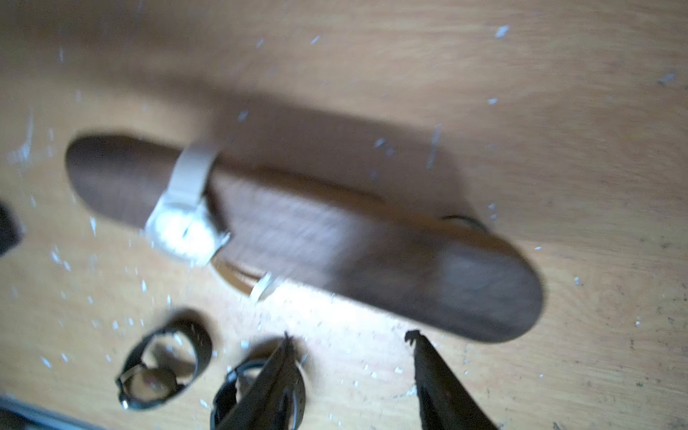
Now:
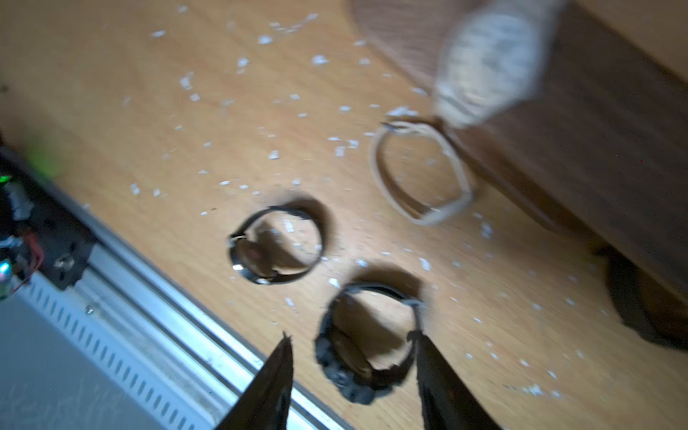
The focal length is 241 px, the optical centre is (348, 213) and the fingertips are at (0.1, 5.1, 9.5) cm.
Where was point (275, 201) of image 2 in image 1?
[158, 324]
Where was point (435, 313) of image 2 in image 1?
[315, 360]
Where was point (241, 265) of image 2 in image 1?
[127, 402]
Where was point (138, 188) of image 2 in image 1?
[48, 360]
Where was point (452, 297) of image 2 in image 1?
[321, 341]
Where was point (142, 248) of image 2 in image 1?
[70, 412]
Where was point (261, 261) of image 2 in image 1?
[163, 381]
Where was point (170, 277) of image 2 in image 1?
[102, 427]
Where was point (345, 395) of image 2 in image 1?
out of view
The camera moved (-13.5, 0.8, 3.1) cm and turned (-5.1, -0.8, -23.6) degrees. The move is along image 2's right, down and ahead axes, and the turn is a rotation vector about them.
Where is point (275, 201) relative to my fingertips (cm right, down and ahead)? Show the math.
Match in image 1: (158, 324)
Lens distortion: small
Corrected for the turn = (158, 324) rotated by (5.1, 0.8, 23.6) degrees = (144, 218)
Shift in x = 144 − 275 = -131 px
Pixels from centre = 144 − 348 = -204 px
Depth = (focal length × move right − pixels from centre × move ahead) / shift = (241 × (-13.5) − (-204) × 3.1) / (-131) = (-3253.5 − (-632.4)) / (-131) = -2621.1 / (-131) = 20.0 cm
Right of the camera = (x − centre x) × depth / focal length = (275 − 348) × 20.0 / 241 = -6.1 cm
Down from the camera = (y − centre y) × depth / focal length = (201 − 213) × 20.0 / 241 = -1.0 cm
Offset = (right, down, depth) − fingertips = (-6.1, -1.0, 20.0) − (0.1, 5.1, 9.5) = (-6.2, -6.1, 10.5) cm
Would the fingertips close on that exact spot? no
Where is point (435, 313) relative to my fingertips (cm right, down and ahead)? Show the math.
Match in image 1: (315, 360)
Lens distortion: small
Corrected for the turn = (315, 360) rotated by (5.1, 0.8, 23.6) degrees = (271, 309)
Shift in x = 271 − 435 = -164 px
Pixels from centre = 271 − 348 = -77 px
Depth = (focal length × move right − pixels from centre × move ahead) / shift = (241 × (-13.5) − (-77) × 3.1) / (-164) = (-3253.5 − (-238.7)) / (-164) = -3014.8 / (-164) = 18.4 cm
Right of the camera ≈ 6.7 cm
Down from the camera ≈ 7.1 cm
Offset = (right, down, depth) − fingertips = (6.7, 7.1, 18.4) − (0.1, 5.1, 9.5) = (6.6, 2.0, 8.9) cm
Would the fingertips close on that exact spot? no
